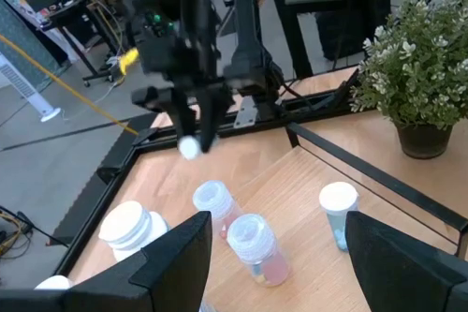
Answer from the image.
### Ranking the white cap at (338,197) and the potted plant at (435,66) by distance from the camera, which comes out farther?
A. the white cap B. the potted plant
B.

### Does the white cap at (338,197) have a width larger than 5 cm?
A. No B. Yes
A.

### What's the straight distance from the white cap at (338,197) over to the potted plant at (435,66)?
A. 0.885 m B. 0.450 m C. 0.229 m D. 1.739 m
C.

